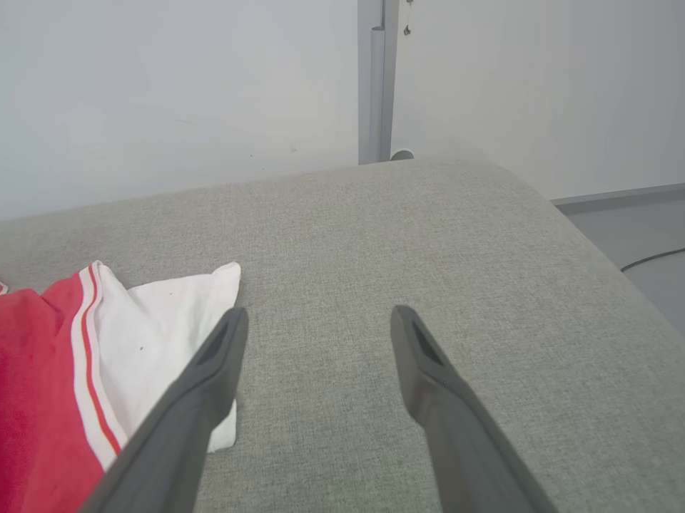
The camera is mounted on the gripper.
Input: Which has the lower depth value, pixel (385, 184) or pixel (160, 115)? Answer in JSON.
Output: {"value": "pixel (385, 184)"}
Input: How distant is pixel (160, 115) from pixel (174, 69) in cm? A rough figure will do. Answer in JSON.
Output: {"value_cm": 7}
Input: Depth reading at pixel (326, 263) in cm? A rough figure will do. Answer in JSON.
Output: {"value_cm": 27}
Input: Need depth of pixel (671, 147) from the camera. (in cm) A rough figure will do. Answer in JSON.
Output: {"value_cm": 79}
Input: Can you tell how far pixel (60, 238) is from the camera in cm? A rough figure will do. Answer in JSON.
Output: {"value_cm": 31}
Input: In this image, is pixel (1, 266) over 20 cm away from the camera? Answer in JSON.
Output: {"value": true}
